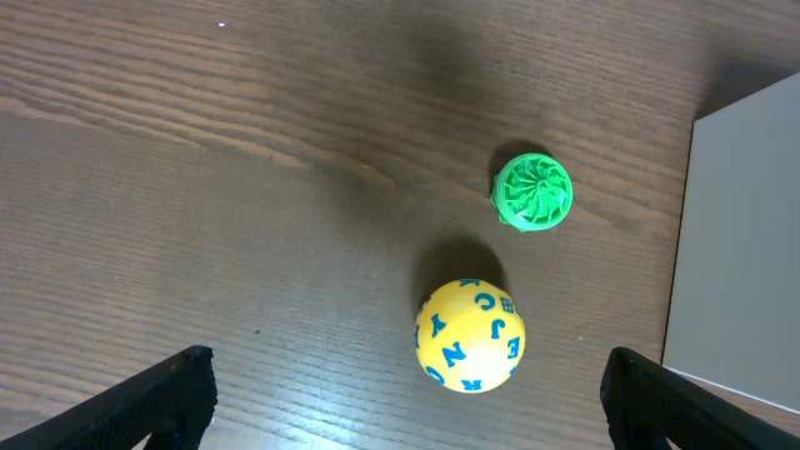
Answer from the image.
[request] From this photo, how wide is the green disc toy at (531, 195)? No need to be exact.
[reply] 0.05 m.
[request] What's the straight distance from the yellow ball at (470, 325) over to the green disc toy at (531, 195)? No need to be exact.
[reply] 0.10 m.
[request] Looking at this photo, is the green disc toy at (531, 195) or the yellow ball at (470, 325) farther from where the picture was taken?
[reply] The green disc toy.
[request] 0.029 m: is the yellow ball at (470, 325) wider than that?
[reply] Yes.
